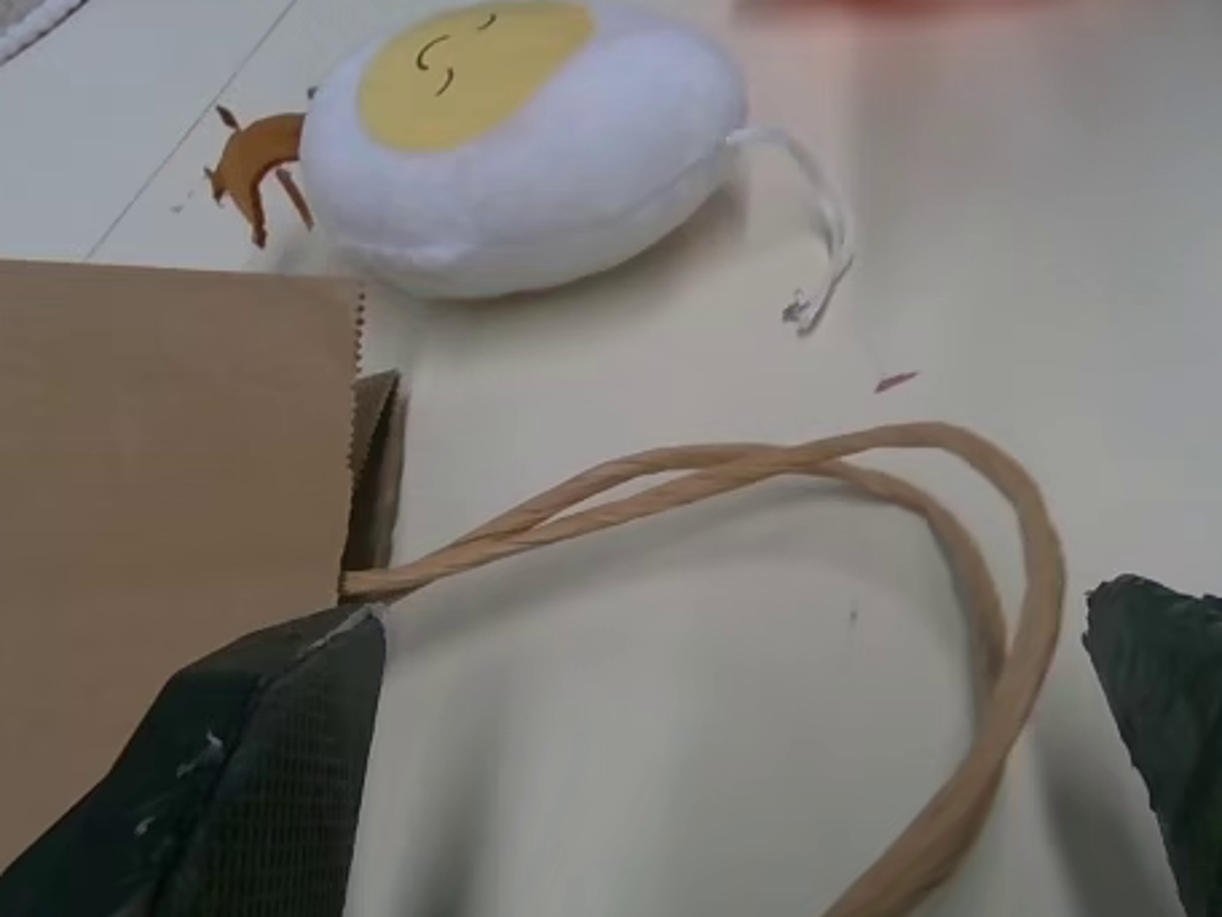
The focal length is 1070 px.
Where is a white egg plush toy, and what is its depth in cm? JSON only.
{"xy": [505, 148], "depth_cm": 18.5}
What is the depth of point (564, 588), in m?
0.16
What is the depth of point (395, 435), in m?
0.19
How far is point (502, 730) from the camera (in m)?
0.15
